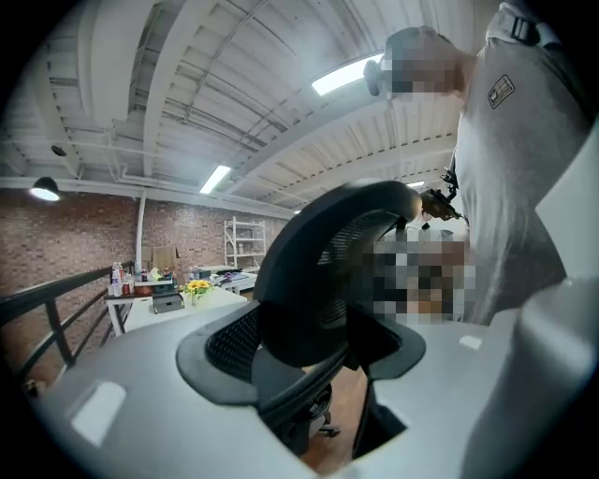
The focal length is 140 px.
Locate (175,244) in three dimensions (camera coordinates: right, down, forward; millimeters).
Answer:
(-2948, 179, 2688)

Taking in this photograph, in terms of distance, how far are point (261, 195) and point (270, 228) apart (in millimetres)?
1252

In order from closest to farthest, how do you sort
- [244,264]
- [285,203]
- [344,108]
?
[344,108] < [244,264] < [285,203]

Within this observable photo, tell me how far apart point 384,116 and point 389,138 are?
634mm

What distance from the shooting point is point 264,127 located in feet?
6.104

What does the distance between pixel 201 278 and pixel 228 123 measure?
87.75 inches

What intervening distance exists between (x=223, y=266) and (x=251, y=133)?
126.36 inches

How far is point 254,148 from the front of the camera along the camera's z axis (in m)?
2.317

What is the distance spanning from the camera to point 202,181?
124.72 inches

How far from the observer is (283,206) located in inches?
215.75

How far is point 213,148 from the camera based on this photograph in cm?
209.7

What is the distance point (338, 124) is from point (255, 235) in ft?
12.750

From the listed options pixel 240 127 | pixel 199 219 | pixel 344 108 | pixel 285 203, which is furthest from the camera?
pixel 285 203

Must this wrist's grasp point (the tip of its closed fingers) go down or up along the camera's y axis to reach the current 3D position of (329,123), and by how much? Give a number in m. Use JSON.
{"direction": "up", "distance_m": 1.544}

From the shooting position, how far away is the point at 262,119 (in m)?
1.684

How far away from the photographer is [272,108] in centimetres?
152.8

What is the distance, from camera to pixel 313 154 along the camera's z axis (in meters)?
2.703

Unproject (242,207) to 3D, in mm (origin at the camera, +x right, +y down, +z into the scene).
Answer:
(-1840, -952, 4260)

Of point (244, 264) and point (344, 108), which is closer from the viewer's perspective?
point (344, 108)

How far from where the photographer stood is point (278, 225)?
553.0cm

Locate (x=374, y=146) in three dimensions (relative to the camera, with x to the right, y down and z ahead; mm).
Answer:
(1501, -1842, 2384)

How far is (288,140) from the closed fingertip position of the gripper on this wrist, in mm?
2422

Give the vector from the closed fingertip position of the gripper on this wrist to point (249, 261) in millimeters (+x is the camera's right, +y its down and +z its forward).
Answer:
(-1638, 725, 4197)

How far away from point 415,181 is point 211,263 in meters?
6.330

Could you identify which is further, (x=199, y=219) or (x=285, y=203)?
(x=285, y=203)

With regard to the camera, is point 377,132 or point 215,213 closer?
point 377,132

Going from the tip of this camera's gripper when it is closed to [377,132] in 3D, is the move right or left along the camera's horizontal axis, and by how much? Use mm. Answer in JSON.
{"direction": "right", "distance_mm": 1358}
